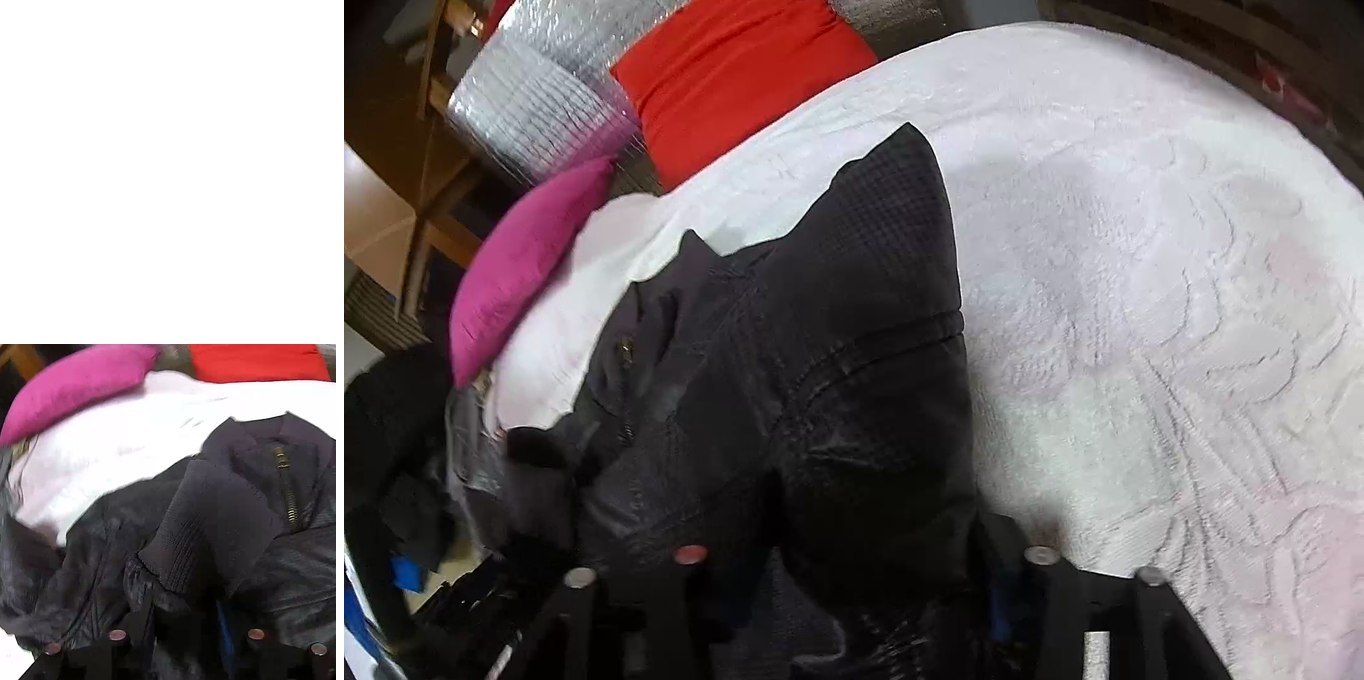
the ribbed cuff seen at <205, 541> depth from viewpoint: 12 centimeters
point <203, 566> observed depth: 12 centimeters
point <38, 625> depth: 17 centimeters
